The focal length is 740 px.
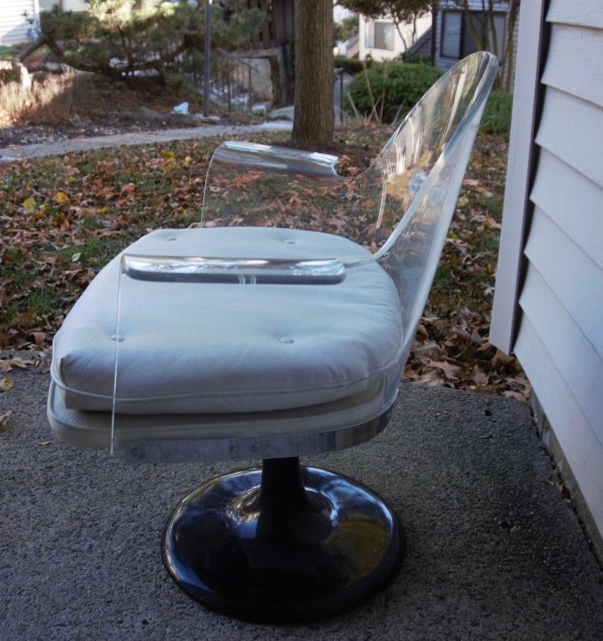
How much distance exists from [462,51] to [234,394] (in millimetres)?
20155

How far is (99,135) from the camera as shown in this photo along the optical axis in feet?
34.3

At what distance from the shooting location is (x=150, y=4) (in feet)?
45.8

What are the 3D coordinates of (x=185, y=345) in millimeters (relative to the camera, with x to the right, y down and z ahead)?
(-225, 49, 1424)

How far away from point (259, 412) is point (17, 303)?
110 inches

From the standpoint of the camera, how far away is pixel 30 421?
9.16 ft

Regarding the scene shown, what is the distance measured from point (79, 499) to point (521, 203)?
6.06 feet

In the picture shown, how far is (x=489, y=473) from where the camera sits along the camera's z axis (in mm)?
2453

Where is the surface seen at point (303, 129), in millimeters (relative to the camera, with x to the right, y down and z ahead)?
(21, -1841, 7105)

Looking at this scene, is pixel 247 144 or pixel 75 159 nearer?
pixel 247 144

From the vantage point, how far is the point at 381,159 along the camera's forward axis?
236cm

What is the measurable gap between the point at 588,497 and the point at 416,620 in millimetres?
622

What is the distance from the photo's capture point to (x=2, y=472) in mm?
2477

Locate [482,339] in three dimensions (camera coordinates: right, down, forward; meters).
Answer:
(0.84, 0.09, 3.41)

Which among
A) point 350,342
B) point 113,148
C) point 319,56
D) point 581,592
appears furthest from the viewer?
point 113,148

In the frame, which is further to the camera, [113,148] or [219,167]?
[113,148]

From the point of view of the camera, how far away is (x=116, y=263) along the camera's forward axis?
6.23ft

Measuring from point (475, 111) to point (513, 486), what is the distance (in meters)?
1.30

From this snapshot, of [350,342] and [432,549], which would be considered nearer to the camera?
[350,342]

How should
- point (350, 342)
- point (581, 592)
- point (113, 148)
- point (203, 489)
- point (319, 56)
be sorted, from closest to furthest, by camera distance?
point (350, 342), point (581, 592), point (203, 489), point (319, 56), point (113, 148)

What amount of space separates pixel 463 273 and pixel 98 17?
11676 millimetres

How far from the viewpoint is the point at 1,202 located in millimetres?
5688

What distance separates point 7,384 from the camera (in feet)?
9.99
